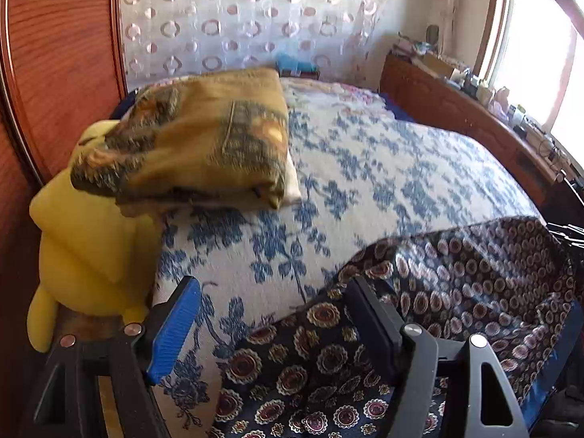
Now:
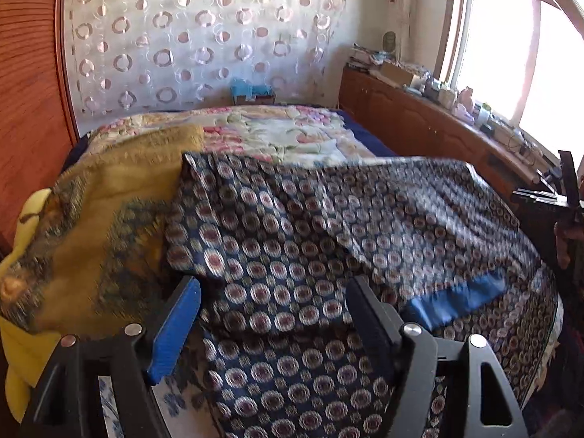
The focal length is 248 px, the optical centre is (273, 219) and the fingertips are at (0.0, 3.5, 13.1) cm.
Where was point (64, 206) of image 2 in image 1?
[161, 106]
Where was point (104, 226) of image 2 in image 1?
[216, 111]
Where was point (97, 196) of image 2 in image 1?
[198, 99]
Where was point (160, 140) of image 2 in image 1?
[246, 74]
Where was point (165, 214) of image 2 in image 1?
[272, 112]
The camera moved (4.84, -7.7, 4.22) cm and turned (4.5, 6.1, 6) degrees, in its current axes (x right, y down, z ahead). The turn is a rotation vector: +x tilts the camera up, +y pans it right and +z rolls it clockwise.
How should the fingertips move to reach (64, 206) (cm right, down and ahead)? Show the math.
Match in image 1: (161, 106)
Lens distortion: too large to triangulate
Estimated depth: about 17.7 cm
Right of the camera: about -20.3 cm
Down from the camera: about -1.3 cm
From the fingertips = (right, down, depth) - fingertips = (-20.3, -1.3, 17.7) - (0.0, 3.5, 13.1) = (-20.3, -4.8, 4.6) cm
Would closing now pinch that exact spot? no
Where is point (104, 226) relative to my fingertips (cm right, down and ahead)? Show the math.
Match in image 1: (216, 111)
Lens distortion: too large to triangulate
Estimated depth: about 15.8 cm
Right of the camera: about -13.0 cm
Down from the camera: about 0.6 cm
From the fingertips = (right, down, depth) - fingertips = (-13.0, 0.6, 15.8) - (0.0, 3.5, 13.1) = (-13.0, -2.9, 2.7) cm
Would closing now pinch that exact spot? no
